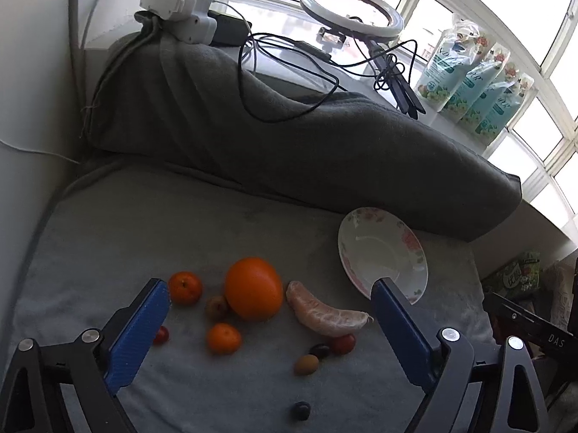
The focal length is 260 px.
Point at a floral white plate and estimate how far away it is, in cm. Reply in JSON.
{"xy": [376, 246], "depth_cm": 41.2}
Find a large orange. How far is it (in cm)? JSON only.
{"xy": [253, 288], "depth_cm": 26.4}
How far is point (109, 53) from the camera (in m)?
0.239
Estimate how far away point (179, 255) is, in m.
0.316
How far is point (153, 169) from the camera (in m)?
0.380
